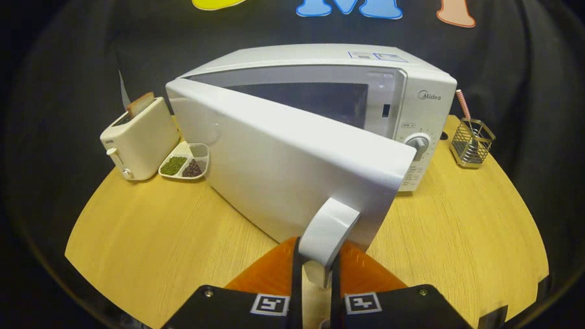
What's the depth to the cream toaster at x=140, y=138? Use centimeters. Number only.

42.0

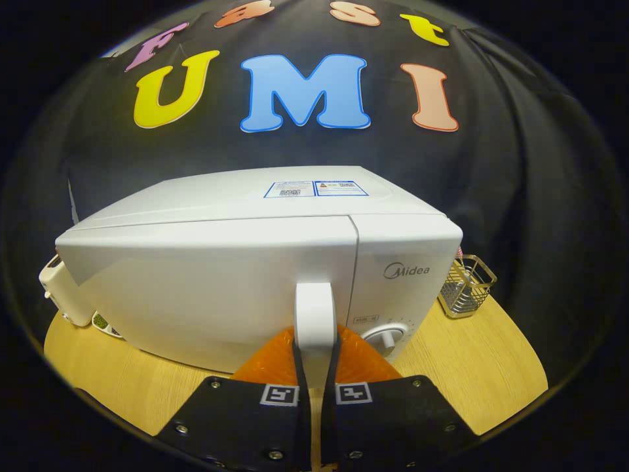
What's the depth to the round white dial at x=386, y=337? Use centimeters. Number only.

13.9

